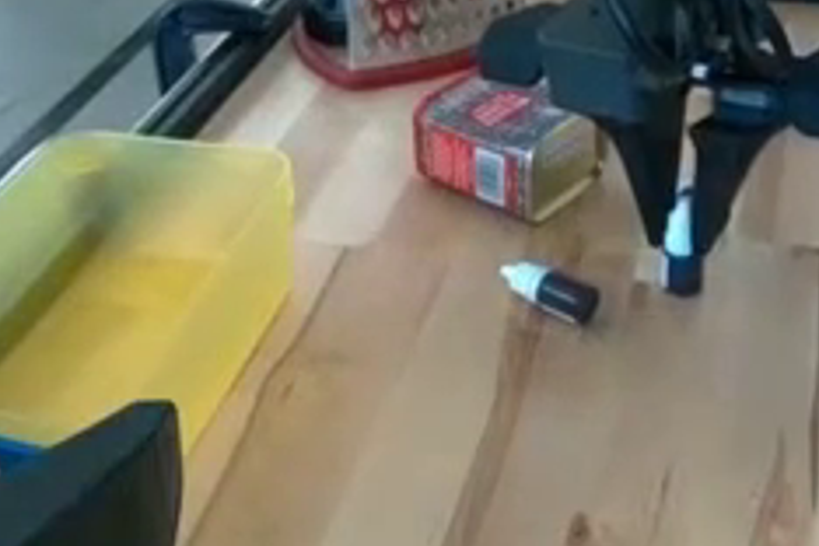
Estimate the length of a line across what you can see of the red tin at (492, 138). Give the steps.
Physical span: about 8.4 cm
Opposite edges: (417, 107), (588, 179)
Span in pixels = sqrt((588 - 417)^2 + (179 - 107)^2) = 186 px
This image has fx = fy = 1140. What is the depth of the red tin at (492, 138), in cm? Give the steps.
Depth = focal length * physical span / span in pixels = 1140 * 8.4 / 186 = 51.5 cm
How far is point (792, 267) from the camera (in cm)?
46.6
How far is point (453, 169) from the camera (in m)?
0.519
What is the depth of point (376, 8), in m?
0.607
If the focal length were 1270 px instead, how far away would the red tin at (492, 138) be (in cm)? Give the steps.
Depth = focal length * physical span / span in pixels = 1270 * 8.4 / 186 = 57.4 cm
